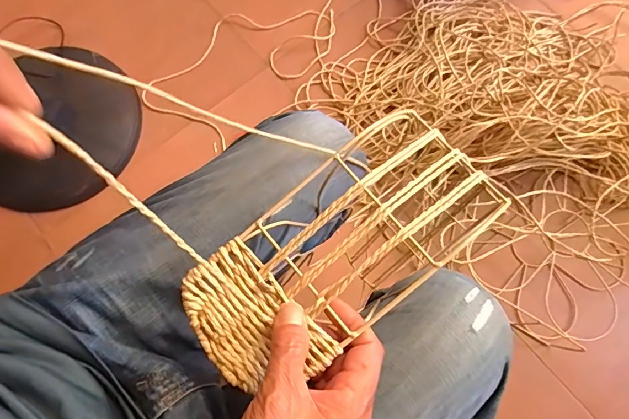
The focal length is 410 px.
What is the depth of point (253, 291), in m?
0.301
